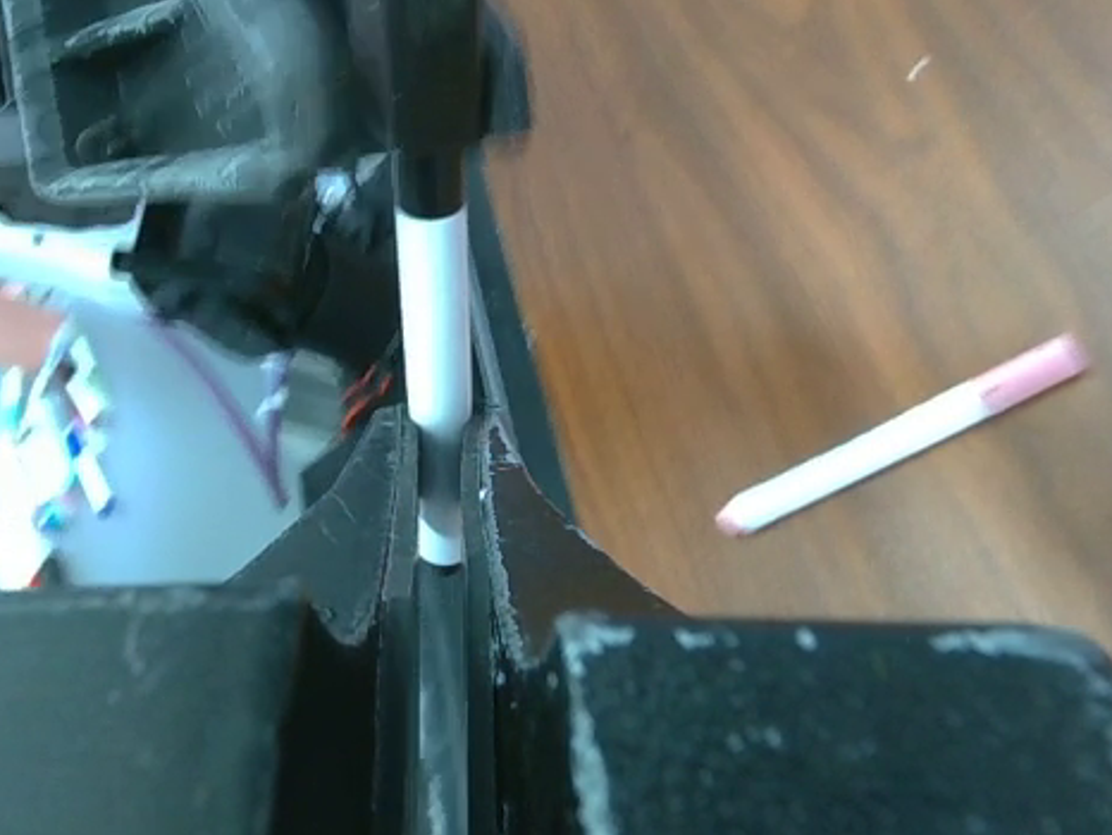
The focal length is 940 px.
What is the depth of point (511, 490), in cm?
10.9
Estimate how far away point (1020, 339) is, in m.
0.29
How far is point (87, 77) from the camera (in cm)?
15.6
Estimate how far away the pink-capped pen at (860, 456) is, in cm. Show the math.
Real span ≈ 12.6 cm
Opposite edges: (719, 525), (1082, 349)
Span in pixels = √((1082 - 719)² + (525 - 349)²) = 403 px
Distance = focal length × real span / span in pixels = 940 × 12.6 / 403 = 29.4 cm
